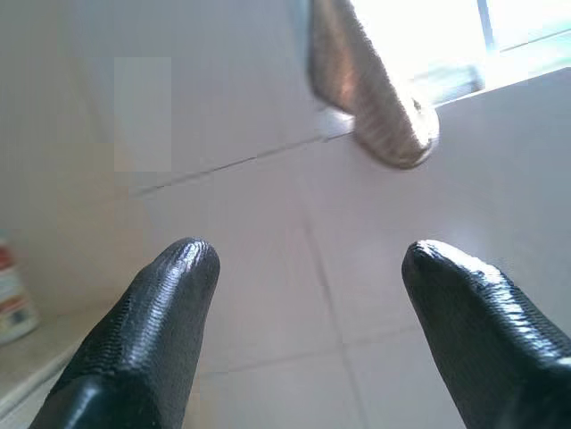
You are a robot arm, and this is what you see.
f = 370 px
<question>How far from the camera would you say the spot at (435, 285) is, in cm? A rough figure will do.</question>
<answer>Roughly 8 centimetres from the viewpoint.</answer>
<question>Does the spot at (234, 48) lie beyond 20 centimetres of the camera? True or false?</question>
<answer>True.</answer>
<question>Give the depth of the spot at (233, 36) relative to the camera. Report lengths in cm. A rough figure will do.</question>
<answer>About 37 centimetres.</answer>
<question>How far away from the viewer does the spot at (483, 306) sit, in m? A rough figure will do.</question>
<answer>About 0.07 metres from the camera.</answer>
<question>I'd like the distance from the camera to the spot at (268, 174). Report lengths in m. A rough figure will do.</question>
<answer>Maybe 0.40 metres.</answer>
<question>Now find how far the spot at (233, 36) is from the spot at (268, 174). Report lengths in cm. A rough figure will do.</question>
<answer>~14 centimetres</answer>
